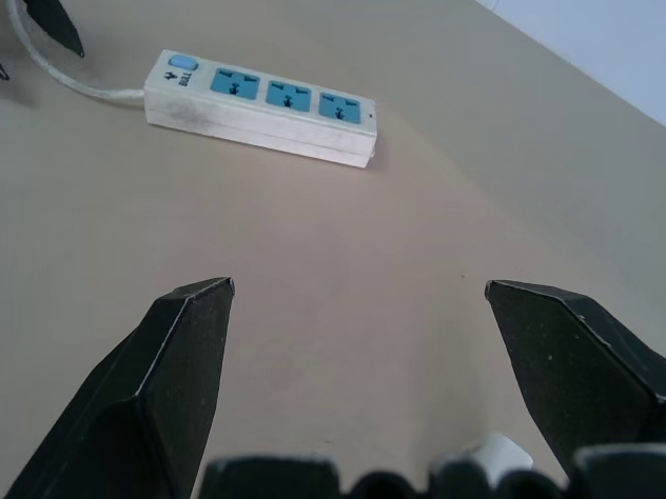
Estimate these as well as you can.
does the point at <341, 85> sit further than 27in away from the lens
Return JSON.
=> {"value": false}
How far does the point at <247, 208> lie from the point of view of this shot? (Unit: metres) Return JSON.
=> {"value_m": 0.279}
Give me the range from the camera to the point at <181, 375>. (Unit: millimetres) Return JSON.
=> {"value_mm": 69}
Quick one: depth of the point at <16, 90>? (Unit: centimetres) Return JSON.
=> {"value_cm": 28.3}
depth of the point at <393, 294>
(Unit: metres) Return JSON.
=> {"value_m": 0.263}
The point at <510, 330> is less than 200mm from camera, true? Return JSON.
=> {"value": true}
